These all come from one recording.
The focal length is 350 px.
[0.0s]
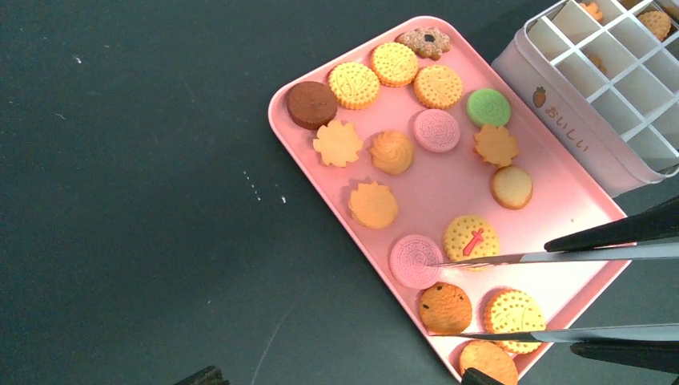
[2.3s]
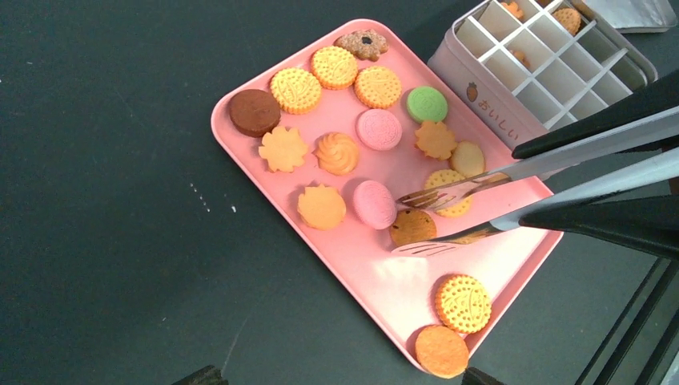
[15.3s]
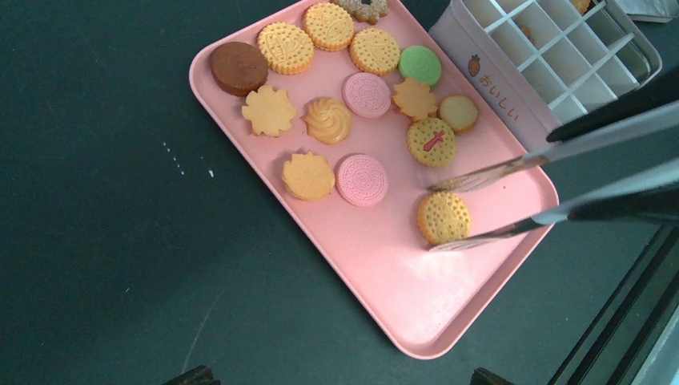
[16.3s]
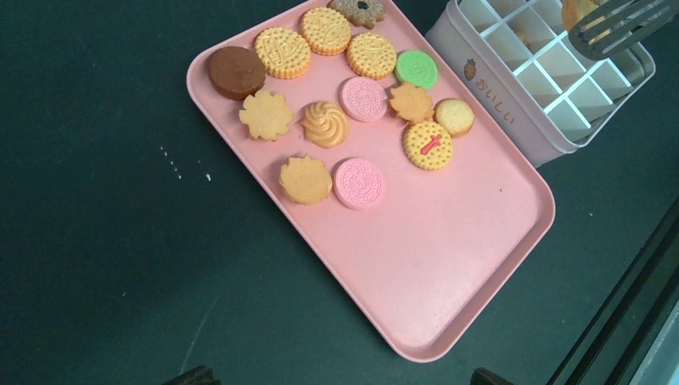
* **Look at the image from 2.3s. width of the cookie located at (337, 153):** 1.6 inches
